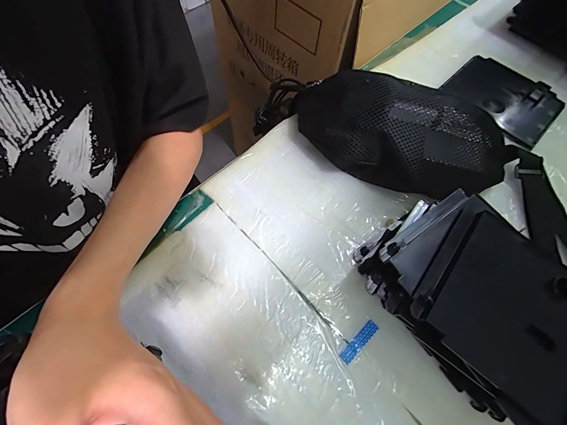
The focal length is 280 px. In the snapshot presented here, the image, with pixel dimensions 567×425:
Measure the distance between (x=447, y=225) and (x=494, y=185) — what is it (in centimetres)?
13.8

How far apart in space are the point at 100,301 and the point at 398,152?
0.293m

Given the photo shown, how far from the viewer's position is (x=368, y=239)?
0.327 metres

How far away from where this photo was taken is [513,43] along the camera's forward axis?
19.60 inches

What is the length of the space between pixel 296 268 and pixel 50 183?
237 millimetres

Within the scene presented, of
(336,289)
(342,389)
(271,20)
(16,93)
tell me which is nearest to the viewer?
(16,93)

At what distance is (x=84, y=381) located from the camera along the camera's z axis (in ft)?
0.454

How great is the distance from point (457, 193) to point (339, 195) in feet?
0.415

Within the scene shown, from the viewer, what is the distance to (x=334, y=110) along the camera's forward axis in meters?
0.320

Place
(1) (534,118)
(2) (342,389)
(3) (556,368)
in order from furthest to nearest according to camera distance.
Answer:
1. (1) (534,118)
2. (2) (342,389)
3. (3) (556,368)

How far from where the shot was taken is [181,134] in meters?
0.283

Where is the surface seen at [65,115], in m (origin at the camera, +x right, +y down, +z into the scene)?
(-0.156, -0.070, 0.197)

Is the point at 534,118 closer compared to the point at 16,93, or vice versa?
the point at 16,93

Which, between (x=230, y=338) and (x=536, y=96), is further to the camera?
(x=536, y=96)

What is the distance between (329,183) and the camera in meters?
0.361

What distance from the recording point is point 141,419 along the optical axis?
14.3 centimetres

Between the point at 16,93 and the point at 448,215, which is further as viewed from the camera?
the point at 448,215

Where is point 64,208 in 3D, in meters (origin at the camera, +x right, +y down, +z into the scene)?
(-0.187, -0.004, 0.236)

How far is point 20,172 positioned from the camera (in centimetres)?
20.0

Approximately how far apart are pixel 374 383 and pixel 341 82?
1.066 feet

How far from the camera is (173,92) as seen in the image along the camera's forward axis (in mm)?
265

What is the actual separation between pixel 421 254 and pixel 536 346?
10.5 cm

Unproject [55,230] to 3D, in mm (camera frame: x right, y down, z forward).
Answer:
(-198, 15, 240)
